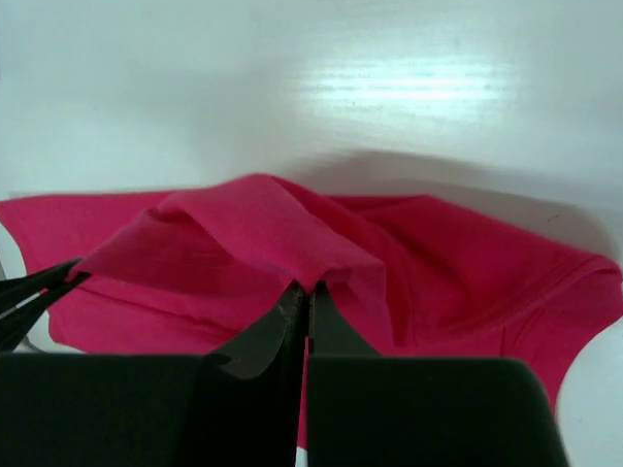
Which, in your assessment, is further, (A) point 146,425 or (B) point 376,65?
(B) point 376,65

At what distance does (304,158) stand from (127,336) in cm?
30.7

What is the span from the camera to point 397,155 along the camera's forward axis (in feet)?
0.736

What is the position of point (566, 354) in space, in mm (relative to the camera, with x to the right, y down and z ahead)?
(133, 63, 206)

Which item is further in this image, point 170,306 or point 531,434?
point 170,306

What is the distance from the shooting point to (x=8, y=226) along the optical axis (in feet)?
1.731

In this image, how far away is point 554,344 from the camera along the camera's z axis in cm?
20.8

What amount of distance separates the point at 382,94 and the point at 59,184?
396 millimetres

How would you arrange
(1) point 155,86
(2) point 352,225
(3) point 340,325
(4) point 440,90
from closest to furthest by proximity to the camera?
1. (3) point 340,325
2. (4) point 440,90
3. (2) point 352,225
4. (1) point 155,86

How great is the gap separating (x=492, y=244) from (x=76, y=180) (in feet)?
1.353

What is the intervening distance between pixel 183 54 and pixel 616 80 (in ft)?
0.838

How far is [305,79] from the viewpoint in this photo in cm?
23.8

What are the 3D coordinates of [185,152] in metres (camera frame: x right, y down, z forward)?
(-0.099, -0.064, 0.320)

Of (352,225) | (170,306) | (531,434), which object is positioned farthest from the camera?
(170,306)

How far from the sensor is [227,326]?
34.8 cm

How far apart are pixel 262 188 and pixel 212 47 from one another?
12.2 centimetres

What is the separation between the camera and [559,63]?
168mm

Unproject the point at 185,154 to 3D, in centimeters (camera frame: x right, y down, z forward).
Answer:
(-9.9, -6.2, 32.1)

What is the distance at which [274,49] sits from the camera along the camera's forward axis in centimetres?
24.3

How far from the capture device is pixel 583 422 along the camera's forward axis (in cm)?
21.8

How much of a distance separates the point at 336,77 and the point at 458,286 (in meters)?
0.135

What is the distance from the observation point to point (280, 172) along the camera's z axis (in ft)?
0.897

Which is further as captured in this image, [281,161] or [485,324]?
[281,161]
